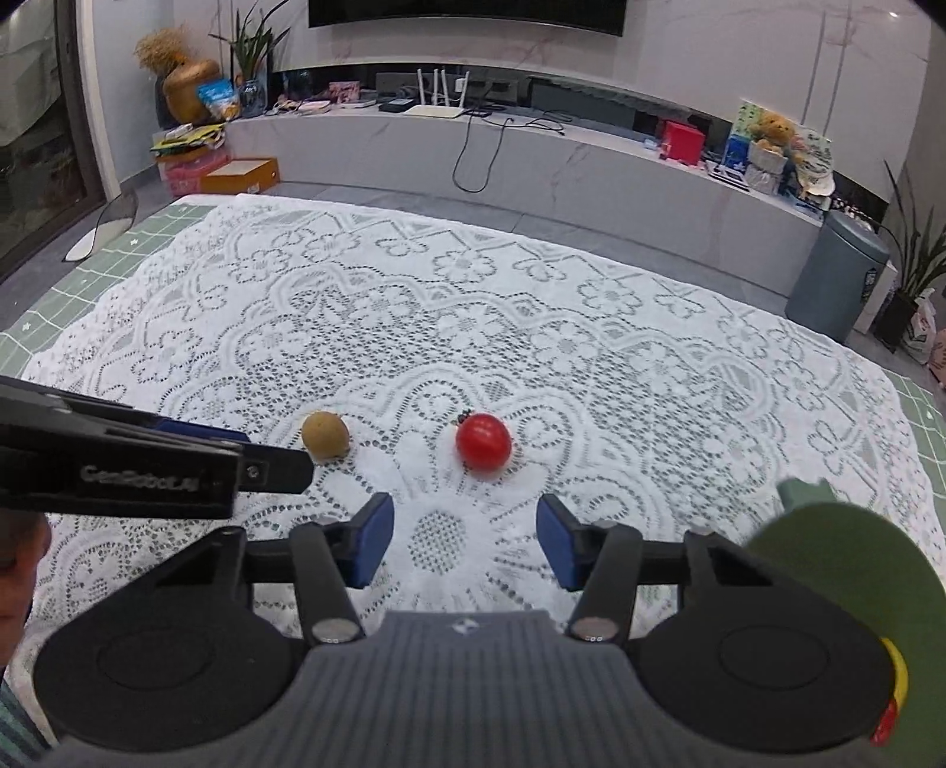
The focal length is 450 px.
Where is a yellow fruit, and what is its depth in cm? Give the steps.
Pixel: (323, 430)
Endpoints: (319, 411), (330, 458)
Size in pixels = sqrt((330 - 319)^2 + (458 - 411)^2) = 48 px
Real size ≈ 2.8 cm
Depth = focal length * real size / size in pixels = 450 * 2.8 / 48 = 26.2 cm
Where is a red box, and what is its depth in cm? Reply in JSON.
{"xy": [681, 145], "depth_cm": 117.7}
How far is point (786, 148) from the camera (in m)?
1.050
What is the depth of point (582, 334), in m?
0.344
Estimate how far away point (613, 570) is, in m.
0.077
